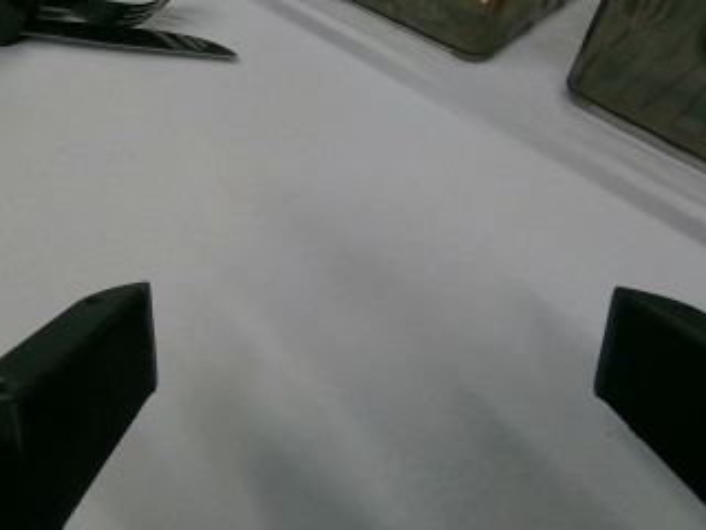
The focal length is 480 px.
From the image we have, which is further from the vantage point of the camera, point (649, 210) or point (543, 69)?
point (543, 69)

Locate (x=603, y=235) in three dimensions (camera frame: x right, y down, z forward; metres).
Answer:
(0.074, -0.009, 0.146)

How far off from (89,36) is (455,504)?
0.243 m

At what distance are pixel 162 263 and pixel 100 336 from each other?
0.259 feet

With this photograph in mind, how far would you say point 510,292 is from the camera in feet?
0.443

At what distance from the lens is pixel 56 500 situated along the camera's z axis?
59 millimetres

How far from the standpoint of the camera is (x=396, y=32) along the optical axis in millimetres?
214

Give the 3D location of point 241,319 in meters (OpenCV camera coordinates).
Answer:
(-0.031, 0.015, 0.132)

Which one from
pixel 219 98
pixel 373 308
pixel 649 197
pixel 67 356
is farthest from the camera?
pixel 219 98

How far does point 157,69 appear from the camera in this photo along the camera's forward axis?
20.3 cm

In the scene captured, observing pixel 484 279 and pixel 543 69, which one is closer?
pixel 484 279

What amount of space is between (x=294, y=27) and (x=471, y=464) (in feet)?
0.645

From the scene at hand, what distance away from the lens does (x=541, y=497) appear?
0.105 meters

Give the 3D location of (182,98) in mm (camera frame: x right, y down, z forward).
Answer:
(-70, -68, 191)

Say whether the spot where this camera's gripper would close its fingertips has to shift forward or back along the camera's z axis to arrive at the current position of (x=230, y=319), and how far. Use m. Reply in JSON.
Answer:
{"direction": "forward", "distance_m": 0.019}

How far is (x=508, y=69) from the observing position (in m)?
0.196

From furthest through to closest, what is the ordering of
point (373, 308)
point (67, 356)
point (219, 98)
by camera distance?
point (219, 98), point (373, 308), point (67, 356)

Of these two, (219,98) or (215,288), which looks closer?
(215,288)

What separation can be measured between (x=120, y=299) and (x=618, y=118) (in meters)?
0.178

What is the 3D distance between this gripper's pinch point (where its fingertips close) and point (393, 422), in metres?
0.032

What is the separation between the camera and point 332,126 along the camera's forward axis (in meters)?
0.178

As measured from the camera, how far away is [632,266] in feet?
0.457

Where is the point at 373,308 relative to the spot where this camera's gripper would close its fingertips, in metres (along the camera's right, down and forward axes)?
(0.003, 0.005, 0.020)

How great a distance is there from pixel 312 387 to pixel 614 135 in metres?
0.136

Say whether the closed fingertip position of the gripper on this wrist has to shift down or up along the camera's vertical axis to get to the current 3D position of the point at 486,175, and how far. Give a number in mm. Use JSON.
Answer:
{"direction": "up", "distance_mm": 36}

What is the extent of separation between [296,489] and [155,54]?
7.65 inches

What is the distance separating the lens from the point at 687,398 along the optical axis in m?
0.074
